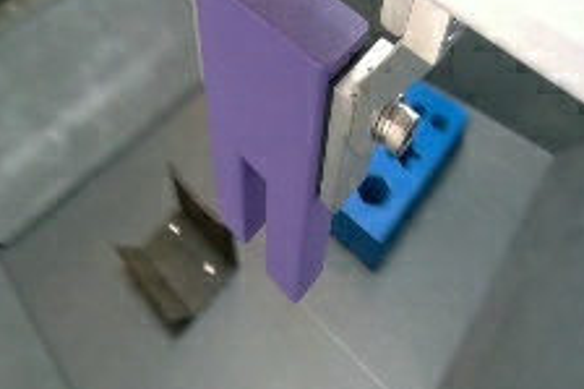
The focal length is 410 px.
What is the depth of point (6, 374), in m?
0.442
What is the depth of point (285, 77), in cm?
11.3
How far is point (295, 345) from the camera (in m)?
0.481
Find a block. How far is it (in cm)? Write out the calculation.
Position in the image: (374, 215)
Opposite edges: (355, 253), (444, 97)
Apparent size = sqrt((444 - 355)^2 + (253 - 97)^2) = 180 px
Actual size ≈ 23.3 cm
Distance from the camera = focal length * actual size / apparent size = 410 * 23.3 / 180 = 53.1 cm
